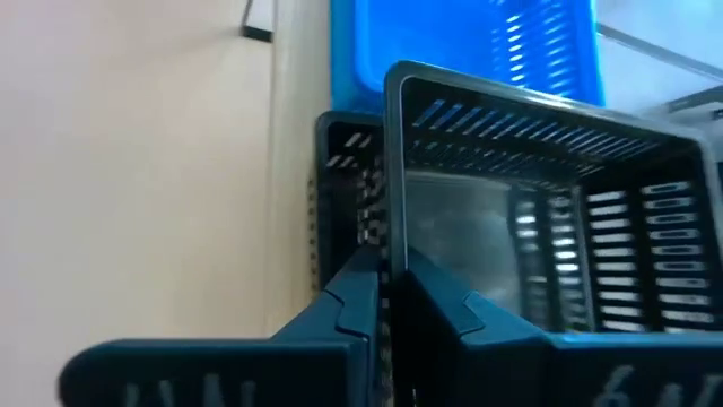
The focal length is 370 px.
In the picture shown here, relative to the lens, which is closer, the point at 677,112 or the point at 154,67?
the point at 154,67

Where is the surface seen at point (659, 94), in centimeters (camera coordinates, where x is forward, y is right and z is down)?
(247.0, 202.5, -74.6)

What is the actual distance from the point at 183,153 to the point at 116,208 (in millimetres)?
65

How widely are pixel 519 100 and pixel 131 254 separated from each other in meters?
0.286

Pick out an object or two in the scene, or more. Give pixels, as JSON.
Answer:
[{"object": "black basket", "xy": [338, 193]}]

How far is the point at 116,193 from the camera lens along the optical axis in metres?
0.279

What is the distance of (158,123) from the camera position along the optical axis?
0.980 ft

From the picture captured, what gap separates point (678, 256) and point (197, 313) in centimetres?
30.7

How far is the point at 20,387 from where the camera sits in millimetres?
242

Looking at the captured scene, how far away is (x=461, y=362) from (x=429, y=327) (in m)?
0.015

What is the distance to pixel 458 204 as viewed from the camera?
0.166m

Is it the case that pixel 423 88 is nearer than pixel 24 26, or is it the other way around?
pixel 423 88

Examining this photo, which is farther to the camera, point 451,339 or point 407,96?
point 407,96

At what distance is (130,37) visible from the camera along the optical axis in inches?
11.71

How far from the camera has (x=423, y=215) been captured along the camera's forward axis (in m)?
0.158

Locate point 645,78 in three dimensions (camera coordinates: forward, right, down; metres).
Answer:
(2.415, 1.890, -0.835)

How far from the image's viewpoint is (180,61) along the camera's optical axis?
31.2 centimetres

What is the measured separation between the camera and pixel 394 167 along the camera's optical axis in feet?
0.307
